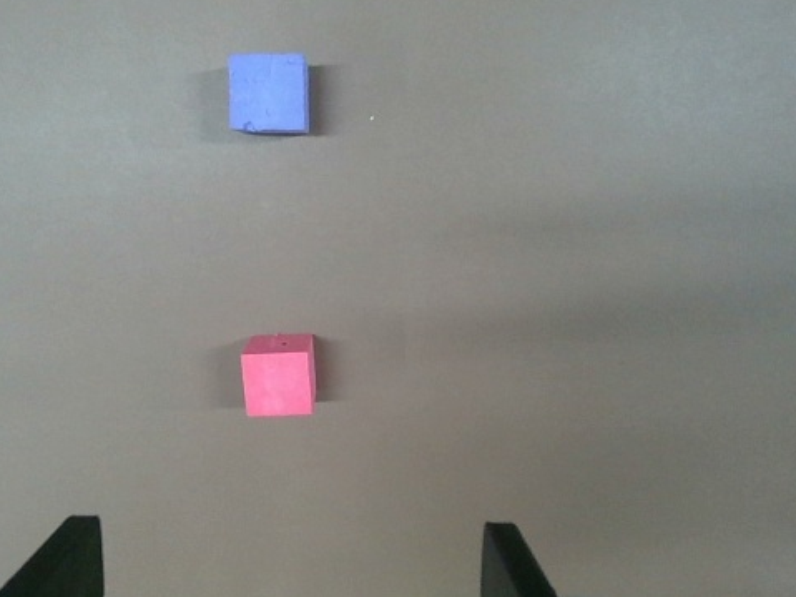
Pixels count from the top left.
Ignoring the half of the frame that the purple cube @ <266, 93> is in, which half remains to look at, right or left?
right
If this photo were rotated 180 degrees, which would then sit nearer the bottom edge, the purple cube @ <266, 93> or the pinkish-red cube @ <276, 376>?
the purple cube
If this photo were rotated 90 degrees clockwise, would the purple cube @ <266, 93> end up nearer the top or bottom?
top
